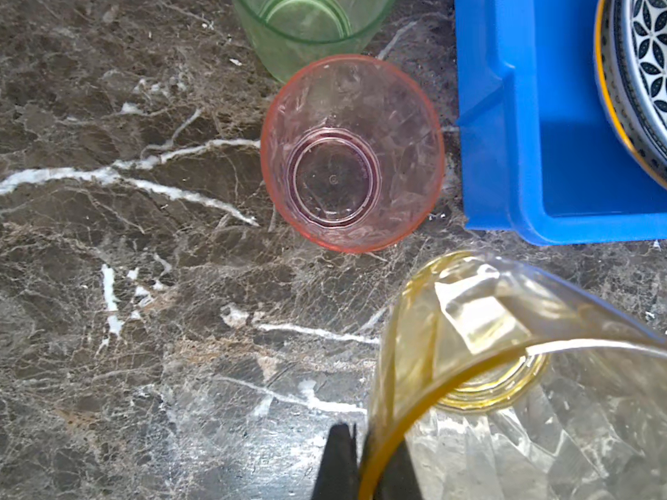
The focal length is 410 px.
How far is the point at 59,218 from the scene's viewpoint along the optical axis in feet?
0.83

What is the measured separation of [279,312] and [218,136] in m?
0.11

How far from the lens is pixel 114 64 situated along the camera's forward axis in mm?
252

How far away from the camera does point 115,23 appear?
9.89 inches

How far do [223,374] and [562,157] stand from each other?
0.27 meters

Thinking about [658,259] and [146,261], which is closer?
[146,261]

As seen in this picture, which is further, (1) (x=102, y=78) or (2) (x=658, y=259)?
(2) (x=658, y=259)

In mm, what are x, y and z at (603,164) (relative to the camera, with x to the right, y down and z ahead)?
(200, -59, 285)

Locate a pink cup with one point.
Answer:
(353, 154)

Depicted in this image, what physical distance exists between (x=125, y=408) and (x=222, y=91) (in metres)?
0.19

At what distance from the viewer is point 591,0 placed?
0.924ft

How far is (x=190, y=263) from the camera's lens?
261 mm

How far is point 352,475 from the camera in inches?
3.15

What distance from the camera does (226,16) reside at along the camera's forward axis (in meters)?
0.26

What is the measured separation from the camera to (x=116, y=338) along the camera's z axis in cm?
25.8

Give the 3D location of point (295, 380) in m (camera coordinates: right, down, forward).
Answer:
(-0.023, 0.077, 0.271)

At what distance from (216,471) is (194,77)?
0.23 m
